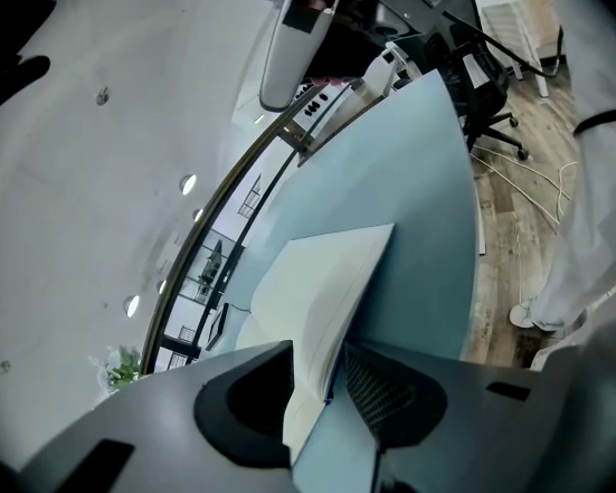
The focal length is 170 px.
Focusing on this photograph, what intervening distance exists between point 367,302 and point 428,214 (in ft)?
0.29

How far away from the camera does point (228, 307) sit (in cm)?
49.3

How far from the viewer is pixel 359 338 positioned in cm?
11.5

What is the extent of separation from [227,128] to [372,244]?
15.012 ft

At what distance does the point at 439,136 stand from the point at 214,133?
4647mm

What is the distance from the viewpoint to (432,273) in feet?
0.30

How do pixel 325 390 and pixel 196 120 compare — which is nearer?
pixel 325 390

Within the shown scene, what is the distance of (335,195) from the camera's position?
0.27 m

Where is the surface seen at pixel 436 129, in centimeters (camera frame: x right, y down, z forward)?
(15.2, -14.7, 14.9)

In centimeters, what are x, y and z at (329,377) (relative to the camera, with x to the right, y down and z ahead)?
(1.3, 9.3, 9.9)

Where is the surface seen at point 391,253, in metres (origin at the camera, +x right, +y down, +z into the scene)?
(0.069, 0.005, 0.128)

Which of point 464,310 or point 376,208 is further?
point 376,208

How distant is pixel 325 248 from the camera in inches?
7.72

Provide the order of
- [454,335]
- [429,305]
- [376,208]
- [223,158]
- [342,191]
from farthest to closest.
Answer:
[223,158], [342,191], [376,208], [429,305], [454,335]

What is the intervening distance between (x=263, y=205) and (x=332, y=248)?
2.856ft

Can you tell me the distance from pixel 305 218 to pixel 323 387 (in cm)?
26.8

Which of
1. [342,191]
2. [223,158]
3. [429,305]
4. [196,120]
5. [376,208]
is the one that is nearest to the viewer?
[429,305]

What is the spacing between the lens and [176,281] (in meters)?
0.68

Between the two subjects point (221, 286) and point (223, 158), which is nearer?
point (221, 286)

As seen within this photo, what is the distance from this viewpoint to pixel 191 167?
3733 millimetres

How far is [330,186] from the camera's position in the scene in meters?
0.31

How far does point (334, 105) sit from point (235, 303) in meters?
1.79

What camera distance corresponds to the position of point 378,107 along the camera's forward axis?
34.2 centimetres
